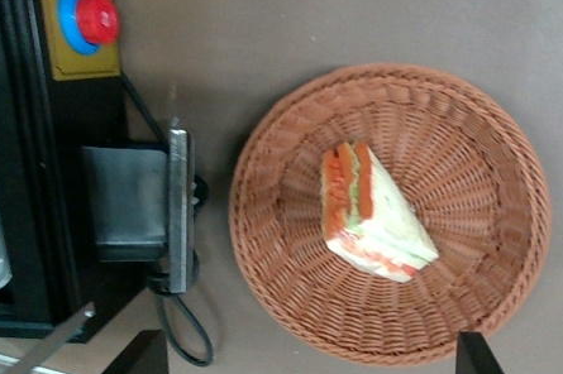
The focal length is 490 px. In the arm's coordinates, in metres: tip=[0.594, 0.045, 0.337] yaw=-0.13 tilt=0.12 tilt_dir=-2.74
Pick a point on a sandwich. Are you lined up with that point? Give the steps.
Sandwich: pixel (372, 214)
Going straight down, the gripper lands at: (369, 172)
Offset right in the picture ≈ 0.006 m
Offset up in the picture ≈ -0.021 m
Picture right, in the arm's axes = (cos(yaw), sin(yaw)) = (cos(-0.13), sin(-0.13)) = (0.992, -0.130)
Picture up, in the arm's axes = (-sin(yaw), cos(yaw)) = (0.130, 0.992)
Move = offset right * picture right + offset up * picture up = 0.006 * (0.992, -0.130) + (-0.021) * (0.130, 0.992) = (0.003, -0.022) m
Goal = tip + move = (0.594, 0.045) + (0.003, -0.022) = (0.597, 0.023) m
Distance to move = sqrt(0.003^2 + (-0.022)^2) = 0.022 m
Lined up (within 0.02 m)? 0.022 >= 0.02, so no
